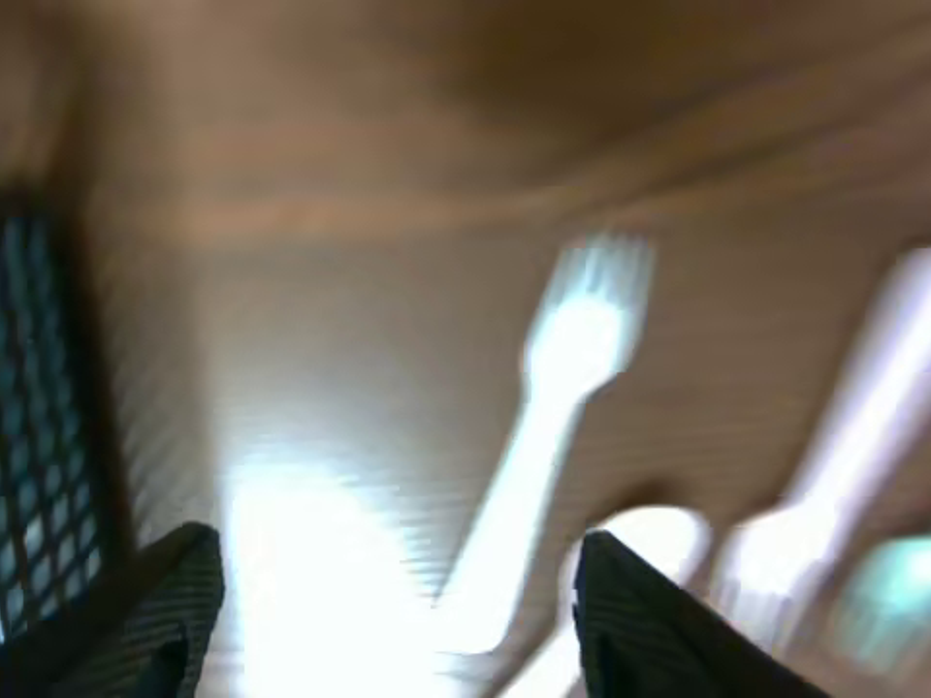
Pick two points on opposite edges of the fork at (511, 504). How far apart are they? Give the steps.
Actual size: about 17.0 cm
Endpoints: (450, 652), (624, 237)
Size in the image = sqrt((624 - 450)^2 + (652 - 237)^2) = 450 px
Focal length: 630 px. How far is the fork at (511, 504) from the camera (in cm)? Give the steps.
Distance from the camera = focal length * actual size / size in the image = 630 * 17.0 / 450 = 23.8 cm
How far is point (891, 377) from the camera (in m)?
0.222
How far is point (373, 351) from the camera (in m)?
0.229
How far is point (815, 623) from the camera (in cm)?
23.7
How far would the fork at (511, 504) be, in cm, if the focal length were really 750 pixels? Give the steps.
Distance from the camera = focal length * actual size / size in the image = 750 * 17.0 / 450 = 28.3 cm
